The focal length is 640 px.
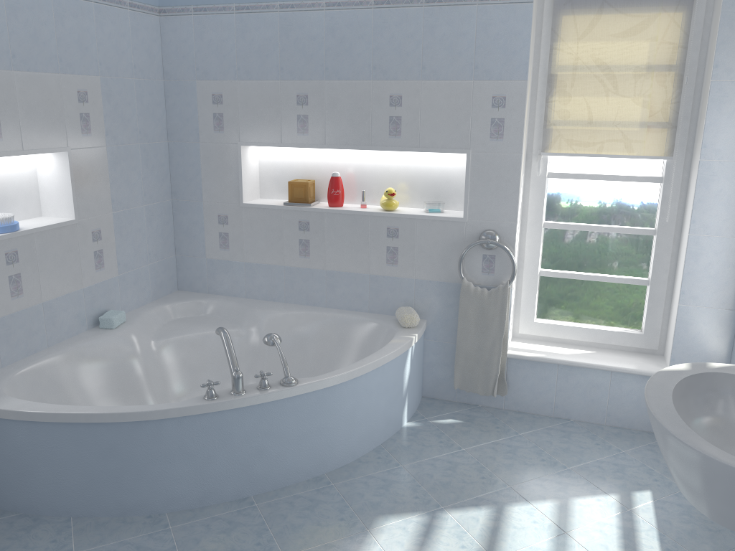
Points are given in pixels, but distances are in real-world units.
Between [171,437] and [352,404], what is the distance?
78cm

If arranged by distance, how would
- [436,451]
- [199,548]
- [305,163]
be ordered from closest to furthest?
[199,548]
[436,451]
[305,163]

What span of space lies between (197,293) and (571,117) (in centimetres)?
230

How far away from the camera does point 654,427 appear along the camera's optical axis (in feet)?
5.03

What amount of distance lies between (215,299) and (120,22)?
154 cm

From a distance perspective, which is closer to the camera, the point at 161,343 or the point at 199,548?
the point at 199,548

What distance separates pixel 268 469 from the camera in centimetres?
260

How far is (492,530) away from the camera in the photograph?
2406 mm

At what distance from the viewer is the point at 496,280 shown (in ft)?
10.5

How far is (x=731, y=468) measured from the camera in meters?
1.30

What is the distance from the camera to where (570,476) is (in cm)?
276

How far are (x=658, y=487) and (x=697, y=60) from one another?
74.4 inches

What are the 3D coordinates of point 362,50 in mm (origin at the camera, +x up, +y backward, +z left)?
(1114, -3151, 27)

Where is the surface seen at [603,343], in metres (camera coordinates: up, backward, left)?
(-0.35, -3.30, -1.22)

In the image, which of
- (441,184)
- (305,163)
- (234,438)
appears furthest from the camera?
(305,163)

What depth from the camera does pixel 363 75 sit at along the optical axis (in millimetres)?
3179

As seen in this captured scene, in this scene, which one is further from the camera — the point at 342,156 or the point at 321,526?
the point at 342,156

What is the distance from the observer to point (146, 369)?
3.18 metres

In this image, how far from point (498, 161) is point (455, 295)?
28.2 inches

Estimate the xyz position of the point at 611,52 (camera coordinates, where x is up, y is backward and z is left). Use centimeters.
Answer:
(104, -295, -113)

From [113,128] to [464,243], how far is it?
6.11 ft

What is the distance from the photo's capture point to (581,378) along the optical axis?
10.5ft

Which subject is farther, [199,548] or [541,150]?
[541,150]
